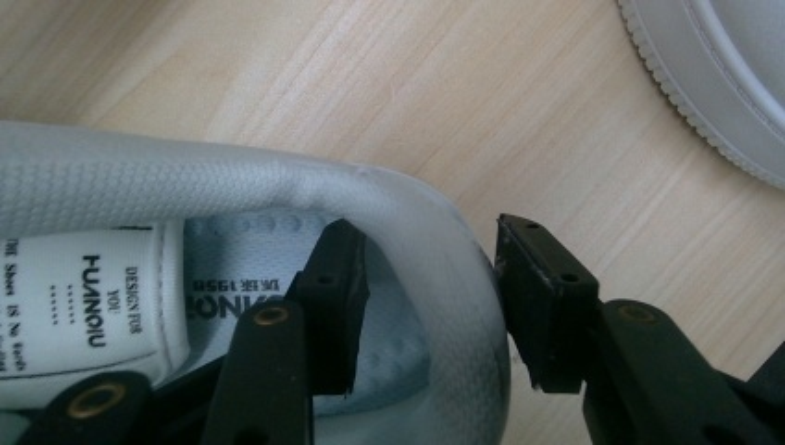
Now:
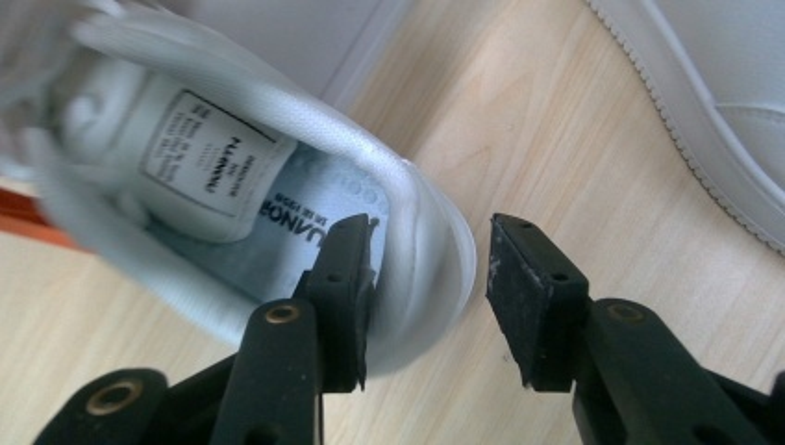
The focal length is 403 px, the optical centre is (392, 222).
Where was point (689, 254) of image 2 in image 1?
[587, 98]
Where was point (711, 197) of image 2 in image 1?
[626, 34]
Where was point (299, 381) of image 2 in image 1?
on the gripper
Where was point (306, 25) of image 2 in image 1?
out of view
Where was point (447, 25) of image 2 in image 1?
out of view
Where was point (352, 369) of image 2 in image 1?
on the gripper
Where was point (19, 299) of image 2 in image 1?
out of view
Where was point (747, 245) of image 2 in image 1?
[646, 99]
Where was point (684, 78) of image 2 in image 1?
out of view
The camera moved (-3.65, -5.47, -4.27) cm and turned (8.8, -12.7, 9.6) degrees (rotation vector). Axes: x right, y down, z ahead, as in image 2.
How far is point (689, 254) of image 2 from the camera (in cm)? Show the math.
In image 1: (587, 98)
Lens distortion: small
Corrected for the turn = (587, 98) rotated by (-8.8, 12.7, -9.6) degrees = (678, 110)
Shift in y = 110 − 254 = -144 px
Pixels from centre = 110 − 222 = -112 px
Depth = (focal length × move down − pixels from centre × move ahead) / shift = (403 × (-5.47) − (-112) × (-4.27)) / (-144) = (-2204.41 − 478.24) / (-144) = -2682.65 / (-144) = 18.6 cm
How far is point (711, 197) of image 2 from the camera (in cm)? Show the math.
In image 1: (626, 34)
Lens distortion: small
Corrected for the turn = (626, 34) rotated by (-8.8, 12.7, -9.6) degrees = (706, 36)
Shift in y = 36 − 197 = -161 px
Pixels from centre = 36 − 222 = -186 px
Depth = (focal length × move down − pixels from centre × move ahead) / shift = (403 × (-5.47) − (-186) × (-4.27)) / (-161) = (-2204.41 − 794.22) / (-161) = -2998.63 / (-161) = 18.6 cm
